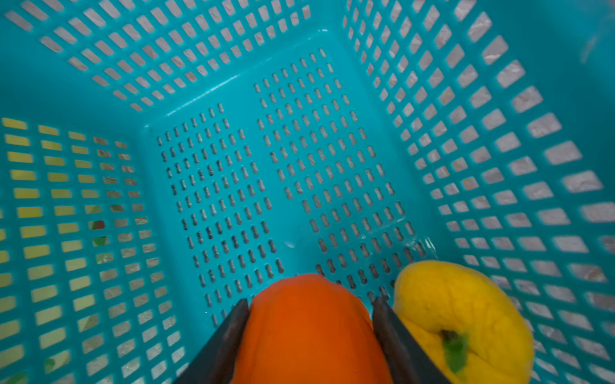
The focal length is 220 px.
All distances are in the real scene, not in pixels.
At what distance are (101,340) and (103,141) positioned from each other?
0.131 m

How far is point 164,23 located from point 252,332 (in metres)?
0.181

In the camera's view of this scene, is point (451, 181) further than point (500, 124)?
Yes

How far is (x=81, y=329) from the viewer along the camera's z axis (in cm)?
11.5

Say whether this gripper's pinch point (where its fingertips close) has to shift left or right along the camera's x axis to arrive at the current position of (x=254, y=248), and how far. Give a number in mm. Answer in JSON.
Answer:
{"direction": "left", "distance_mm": 42}

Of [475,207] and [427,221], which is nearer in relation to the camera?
[475,207]

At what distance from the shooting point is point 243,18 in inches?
6.19

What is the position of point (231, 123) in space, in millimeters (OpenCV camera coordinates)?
(-67, -51, 186)

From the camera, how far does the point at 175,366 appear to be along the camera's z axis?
0.144 meters

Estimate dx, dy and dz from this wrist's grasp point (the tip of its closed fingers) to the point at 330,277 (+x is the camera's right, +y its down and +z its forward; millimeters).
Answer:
(16, 12, 65)

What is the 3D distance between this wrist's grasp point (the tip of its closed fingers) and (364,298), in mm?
77

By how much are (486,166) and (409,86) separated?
0.202 ft

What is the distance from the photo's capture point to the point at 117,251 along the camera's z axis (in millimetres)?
144

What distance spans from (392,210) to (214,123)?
162mm

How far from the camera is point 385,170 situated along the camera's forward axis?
0.163 meters

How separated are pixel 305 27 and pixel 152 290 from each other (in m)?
0.221

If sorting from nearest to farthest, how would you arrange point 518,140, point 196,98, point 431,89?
point 518,140 → point 431,89 → point 196,98

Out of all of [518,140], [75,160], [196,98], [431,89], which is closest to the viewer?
[518,140]

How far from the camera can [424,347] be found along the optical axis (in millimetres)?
97

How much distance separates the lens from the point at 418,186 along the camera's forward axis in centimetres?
15.4

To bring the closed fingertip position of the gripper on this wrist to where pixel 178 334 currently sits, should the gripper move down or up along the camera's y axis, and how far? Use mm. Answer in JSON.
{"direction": "down", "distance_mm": 49}

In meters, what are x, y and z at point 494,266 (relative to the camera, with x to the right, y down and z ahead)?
(0.102, 0.041, 0.119)

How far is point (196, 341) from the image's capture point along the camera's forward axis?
16.3cm

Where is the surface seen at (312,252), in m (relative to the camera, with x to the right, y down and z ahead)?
(0.002, 0.047, 0.163)

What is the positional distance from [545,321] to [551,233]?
0.048m

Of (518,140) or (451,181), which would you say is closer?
(518,140)

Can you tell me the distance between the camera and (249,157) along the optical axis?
7.06 inches
